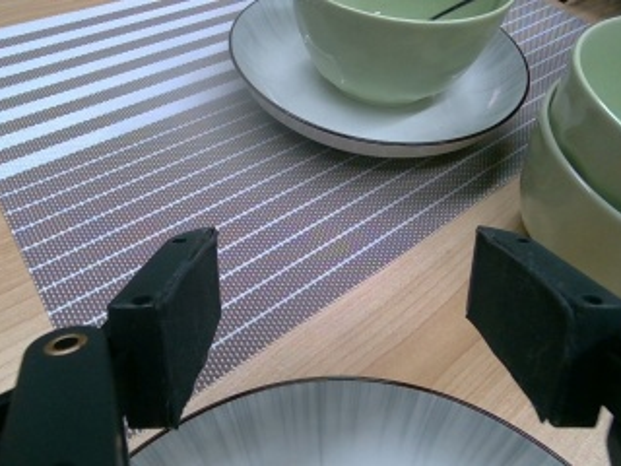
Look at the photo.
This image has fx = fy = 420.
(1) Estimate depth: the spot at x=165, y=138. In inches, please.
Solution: 9.4 inches.
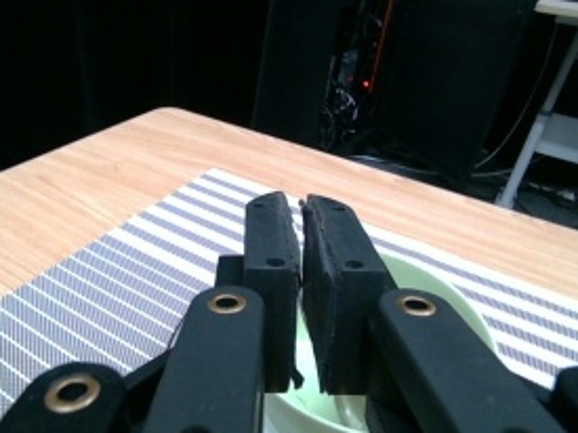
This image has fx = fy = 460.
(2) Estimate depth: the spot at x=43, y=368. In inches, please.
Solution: 10.0 inches.
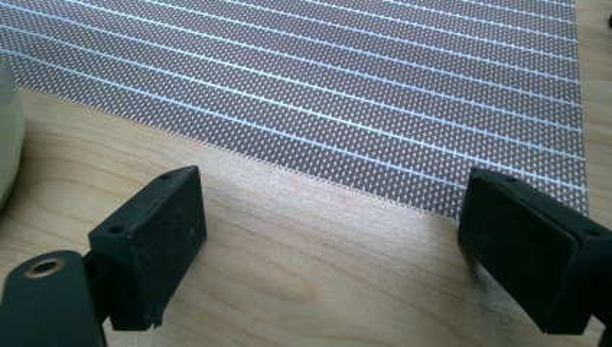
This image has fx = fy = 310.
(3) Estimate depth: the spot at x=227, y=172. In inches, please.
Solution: 4.3 inches.
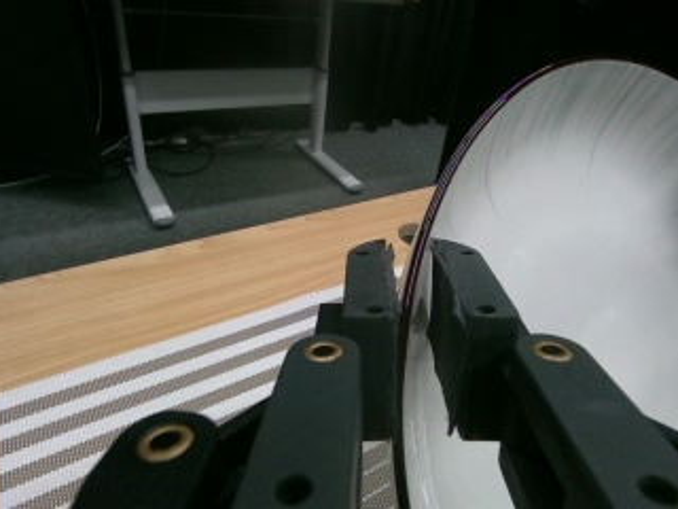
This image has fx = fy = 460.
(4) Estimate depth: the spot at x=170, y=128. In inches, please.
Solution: 81.0 inches.
